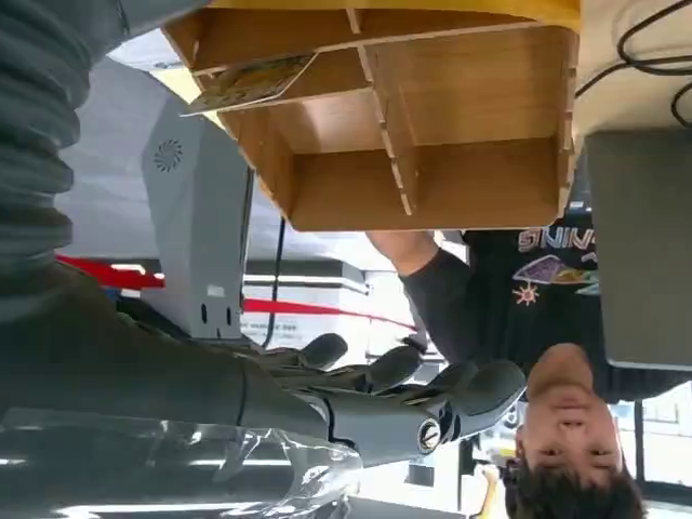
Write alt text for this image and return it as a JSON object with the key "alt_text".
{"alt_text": "Upside-down view of a dark robotic hand near a wooden organiser with compartments, with a person in a printed black top behind it."}

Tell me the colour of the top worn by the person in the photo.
The person's top is black, with a colourful print on the front.

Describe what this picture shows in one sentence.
An upside-down indoor view shows a dark robotic hand beside a wooden compartment organiser on a table, with a dark-haired person in a black top nearby.

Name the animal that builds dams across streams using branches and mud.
The beaver builds dams across streams using branches and mud.

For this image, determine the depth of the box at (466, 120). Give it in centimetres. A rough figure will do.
Looks like 30cm.

